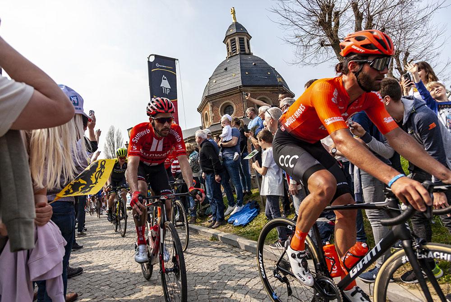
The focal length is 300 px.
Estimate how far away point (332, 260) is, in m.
2.578
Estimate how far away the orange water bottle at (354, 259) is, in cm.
233.0
